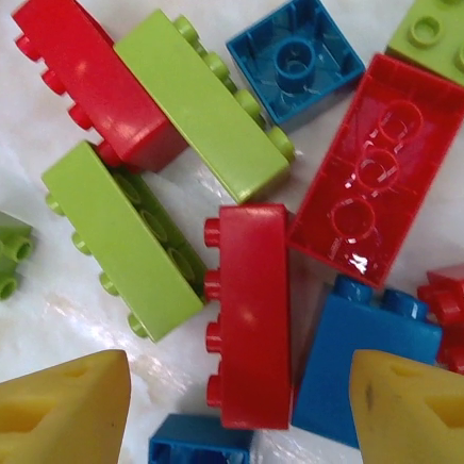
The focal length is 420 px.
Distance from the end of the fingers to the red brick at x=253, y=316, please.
Approximately 2.7cm
